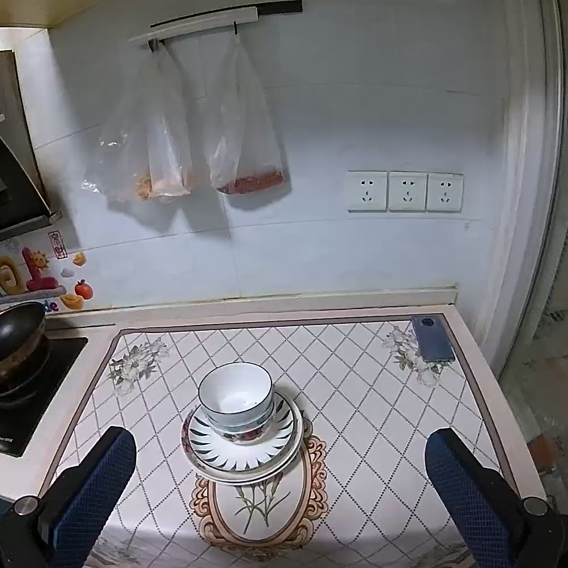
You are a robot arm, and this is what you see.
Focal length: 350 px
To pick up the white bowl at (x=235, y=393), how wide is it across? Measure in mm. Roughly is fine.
about 114 mm
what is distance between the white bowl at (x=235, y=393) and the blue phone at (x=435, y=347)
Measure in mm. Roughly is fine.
about 453 mm
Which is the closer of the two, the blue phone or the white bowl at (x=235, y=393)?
the white bowl
